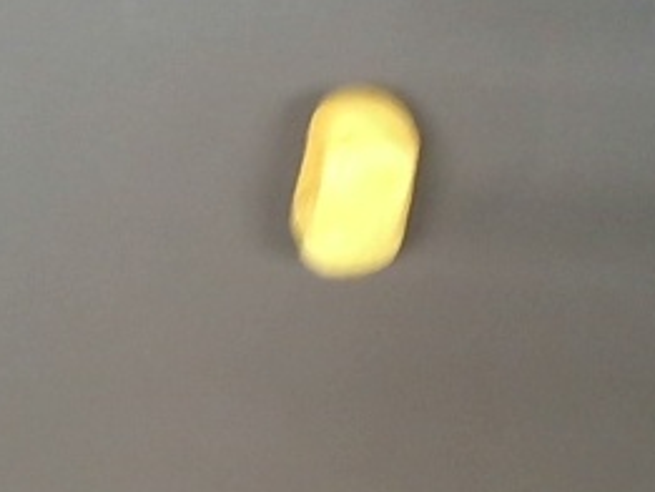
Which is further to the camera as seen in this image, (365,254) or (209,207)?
(209,207)

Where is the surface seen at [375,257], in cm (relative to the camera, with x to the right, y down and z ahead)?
(2.3, 0.6, 48.5)

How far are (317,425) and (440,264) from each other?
118 millimetres

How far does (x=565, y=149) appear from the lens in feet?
1.664

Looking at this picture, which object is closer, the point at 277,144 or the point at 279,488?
the point at 277,144

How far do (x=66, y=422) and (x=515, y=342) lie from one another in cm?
26.2

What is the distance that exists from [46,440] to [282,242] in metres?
0.188

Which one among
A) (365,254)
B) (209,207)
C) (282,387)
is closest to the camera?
(365,254)

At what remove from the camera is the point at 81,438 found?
1.844 feet

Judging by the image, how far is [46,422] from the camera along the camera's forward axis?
1.834 feet

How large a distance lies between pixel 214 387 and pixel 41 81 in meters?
0.193

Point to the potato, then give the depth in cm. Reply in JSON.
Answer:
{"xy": [357, 181], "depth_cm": 46.9}

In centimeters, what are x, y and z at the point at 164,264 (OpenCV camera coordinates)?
(-8.9, 1.1, 52.8)

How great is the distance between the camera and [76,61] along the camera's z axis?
493 mm

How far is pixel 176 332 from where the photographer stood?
54.0 centimetres

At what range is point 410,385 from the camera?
0.550m

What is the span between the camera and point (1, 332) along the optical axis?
54.1 centimetres

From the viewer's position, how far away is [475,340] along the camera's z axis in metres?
0.541
